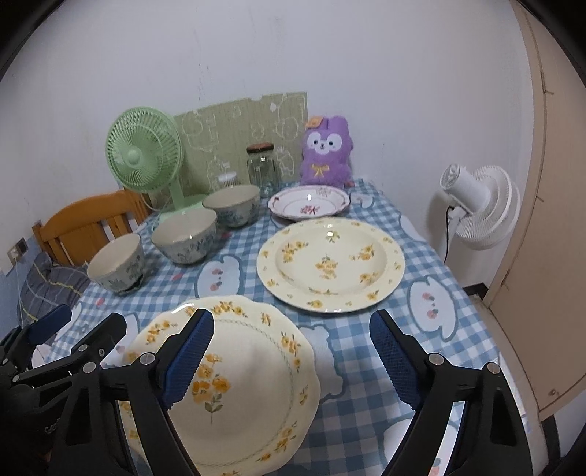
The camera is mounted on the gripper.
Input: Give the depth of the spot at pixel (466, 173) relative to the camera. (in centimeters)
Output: 46.2 centimeters
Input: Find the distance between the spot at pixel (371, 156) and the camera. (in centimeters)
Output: 61.5 centimeters
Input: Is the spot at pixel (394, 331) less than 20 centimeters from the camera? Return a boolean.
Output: true
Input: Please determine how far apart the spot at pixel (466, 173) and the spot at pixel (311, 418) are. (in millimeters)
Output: 672 millimeters
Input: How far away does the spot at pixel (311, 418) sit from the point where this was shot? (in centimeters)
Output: 13.7 centimeters
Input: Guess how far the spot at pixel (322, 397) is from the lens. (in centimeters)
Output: 17.9 centimeters
